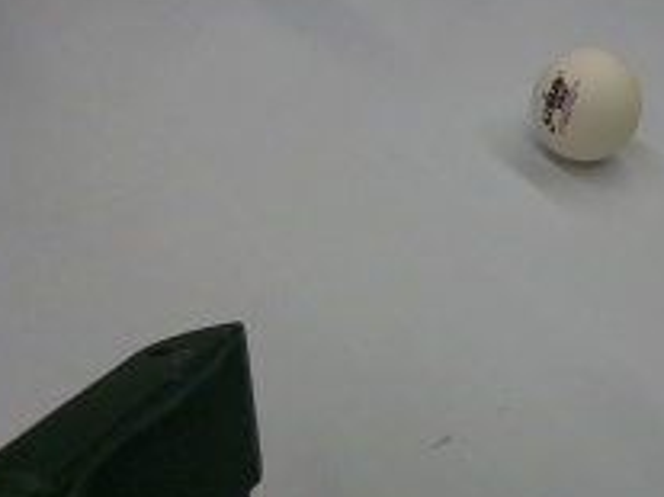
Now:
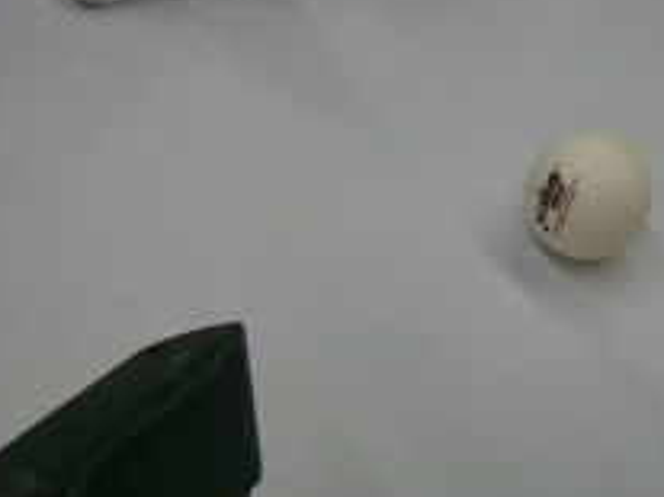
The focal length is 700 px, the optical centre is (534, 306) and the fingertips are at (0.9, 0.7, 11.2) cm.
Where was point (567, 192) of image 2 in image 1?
[570, 94]
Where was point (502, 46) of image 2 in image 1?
[500, 2]
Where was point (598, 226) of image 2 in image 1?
[596, 128]
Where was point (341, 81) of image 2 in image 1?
[363, 28]
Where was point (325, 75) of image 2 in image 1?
[348, 23]
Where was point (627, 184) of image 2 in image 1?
[620, 90]
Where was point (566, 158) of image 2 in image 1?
[568, 65]
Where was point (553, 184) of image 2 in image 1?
[557, 88]
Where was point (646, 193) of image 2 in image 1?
[636, 101]
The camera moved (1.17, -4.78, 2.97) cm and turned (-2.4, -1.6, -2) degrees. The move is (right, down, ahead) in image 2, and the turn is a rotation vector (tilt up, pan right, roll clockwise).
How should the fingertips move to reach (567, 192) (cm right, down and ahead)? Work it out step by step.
In image 1: (570, 94)
Lens distortion: small
Without the rotation = (570, 94) rotated by (2.4, 1.6, 2) degrees = (598, 63)
Shift in y = 63 - 192 = -129 px
Pixels from centre = 63 - 306 = -243 px
Depth = (focal length * move down - pixels from centre * move ahead) / shift = (700 * (-4.78) - (-243) * 2.97) / (-129) = (-3346 - (-721.71)) / (-129) = -2624.29 / (-129) = 20.3 cm
Right of the camera = (x - centre x) * depth / focal length = (567 - 534) * 20.3 / 700 = 1.0 cm
Down from the camera = (y - centre y) * depth / focal length = (192 - 306) * 20.3 / 700 = -3.3 cm
From the fingertips = (right, down, depth) - fingertips = (1.0, -3.3, 20.3) - (0.9, 0.7, 11.2) = (0.1, -4.0, 9.1) cm
Between the fingers? no
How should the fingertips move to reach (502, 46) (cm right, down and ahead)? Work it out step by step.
In image 1: (500, 2)
Lens distortion: small
Without the rotation = (500, 2) rotated by (2.4, 1.6, 2) degrees = (530, -34)
Shift in y = -34 - 46 = -80 px
Pixels from centre = -34 - 306 = -340 px
Depth = (focal length * move down - pixels from centre * move ahead) / shift = (700 * (-4.78) - (-340) * 2.97) / (-80) = (-3346 - (-1009.8)) / (-80) = -2336.2 / (-80) = 29.2 cm
Right of the camera = (x - centre x) * depth / focal length = (502 - 534) * 29.2 / 700 = -1.3 cm
Down from the camera = (y - centre y) * depth / focal length = (46 - 306) * 29.2 / 700 = -10.8 cm
From the fingertips = (right, down, depth) - fingertips = (-1.3, -10.8, 29.2) - (0.9, 0.7, 11.2) = (-2.2, -11.5, 18.0) cm
Between the fingers? no
